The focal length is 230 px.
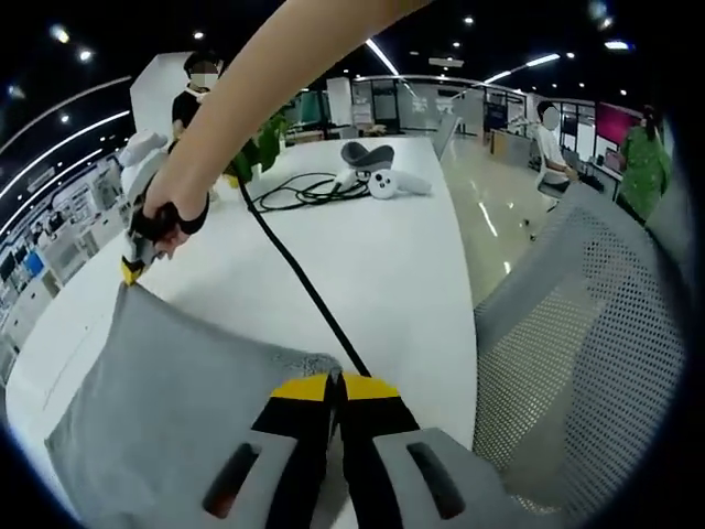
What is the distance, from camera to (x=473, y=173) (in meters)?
3.231

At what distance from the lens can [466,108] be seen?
4.442 metres

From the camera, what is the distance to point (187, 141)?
0.427ft

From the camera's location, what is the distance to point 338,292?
0.271 m

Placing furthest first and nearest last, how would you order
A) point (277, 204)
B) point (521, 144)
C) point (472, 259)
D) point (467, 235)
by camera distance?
point (521, 144), point (467, 235), point (472, 259), point (277, 204)

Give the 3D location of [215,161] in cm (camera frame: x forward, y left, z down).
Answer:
(14.9, 10.2, -8.4)

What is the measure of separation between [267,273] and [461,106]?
6740mm

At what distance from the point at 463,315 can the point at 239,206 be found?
0.570 m

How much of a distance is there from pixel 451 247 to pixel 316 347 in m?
0.240

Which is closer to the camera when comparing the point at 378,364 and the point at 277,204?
the point at 378,364

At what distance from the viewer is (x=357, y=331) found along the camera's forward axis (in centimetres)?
22.5

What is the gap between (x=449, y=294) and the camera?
24.8 centimetres

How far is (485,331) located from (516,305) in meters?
0.042

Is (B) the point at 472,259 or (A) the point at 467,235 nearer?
(B) the point at 472,259

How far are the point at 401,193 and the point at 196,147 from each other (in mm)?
453

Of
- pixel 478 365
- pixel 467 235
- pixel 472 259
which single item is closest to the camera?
pixel 478 365

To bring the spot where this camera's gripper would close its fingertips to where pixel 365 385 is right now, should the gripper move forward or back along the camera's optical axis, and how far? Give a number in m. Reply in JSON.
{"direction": "back", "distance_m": 0.026}

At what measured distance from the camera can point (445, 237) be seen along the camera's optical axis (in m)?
0.344

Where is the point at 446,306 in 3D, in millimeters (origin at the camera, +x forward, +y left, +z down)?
(235, -111, 42)

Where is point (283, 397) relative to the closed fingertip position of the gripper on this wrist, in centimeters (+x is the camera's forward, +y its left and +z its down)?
(-3.9, 2.3, 0.4)

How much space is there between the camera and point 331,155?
98.4cm

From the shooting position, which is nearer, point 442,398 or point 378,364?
point 442,398

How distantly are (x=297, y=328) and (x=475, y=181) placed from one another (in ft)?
11.937

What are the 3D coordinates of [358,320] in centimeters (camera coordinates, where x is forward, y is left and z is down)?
(23.6, -1.4, 5.3)

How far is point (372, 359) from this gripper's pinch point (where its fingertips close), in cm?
8.3

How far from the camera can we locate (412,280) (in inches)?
10.82

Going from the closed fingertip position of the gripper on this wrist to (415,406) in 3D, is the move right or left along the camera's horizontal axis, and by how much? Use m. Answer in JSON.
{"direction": "right", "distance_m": 0.059}
